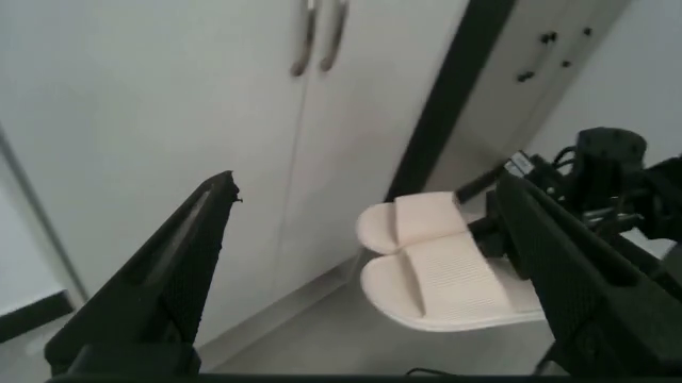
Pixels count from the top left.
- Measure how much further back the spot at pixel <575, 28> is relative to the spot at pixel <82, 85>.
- 66.4 centimeters.
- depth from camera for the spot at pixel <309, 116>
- 36.7 centimeters.
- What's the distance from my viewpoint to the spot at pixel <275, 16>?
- 26.7 centimeters.
